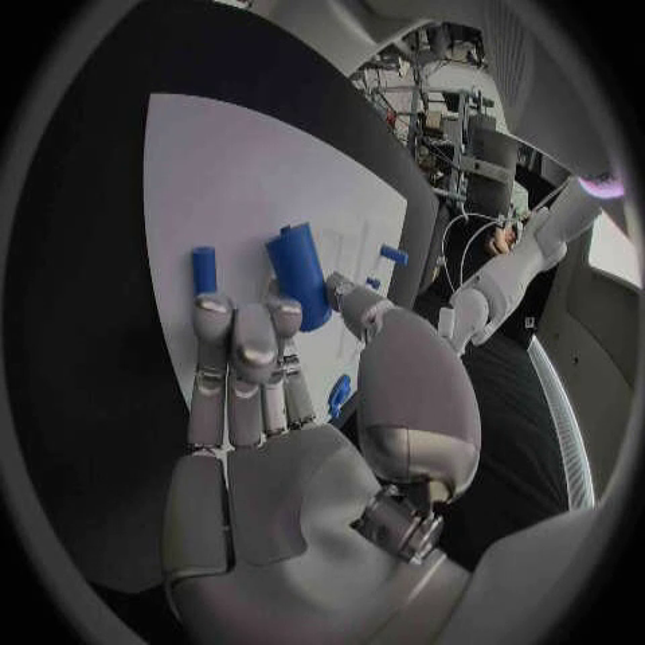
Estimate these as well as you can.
depth of the blue peg at pixel (x=300, y=276)
=> 0.125m.
Work out how far the surface at (x=348, y=208) is from the camera's viewpoint.
=> 0.186m.
Estimate how far the surface at (x=218, y=212) lies from the blue peg at pixel (x=300, y=276) in the physical scene.
=> 0.065m.
Which one is farther, camera-wise: the surface at (x=254, y=221) or the surface at (x=444, y=186)?
=> The surface at (x=444, y=186).
How much is the distance from the surface at (x=348, y=208) to the surface at (x=444, y=186)?
=> 1.773m.
What's the camera depth reading for the surface at (x=164, y=397)?
=> 0.109m.
How far from the surface at (x=164, y=397) is the surface at (x=254, y=221)?
=> 0.130m.
Checking: how far is the surface at (x=433, y=308) from my camera right now?
=> 2.104m.
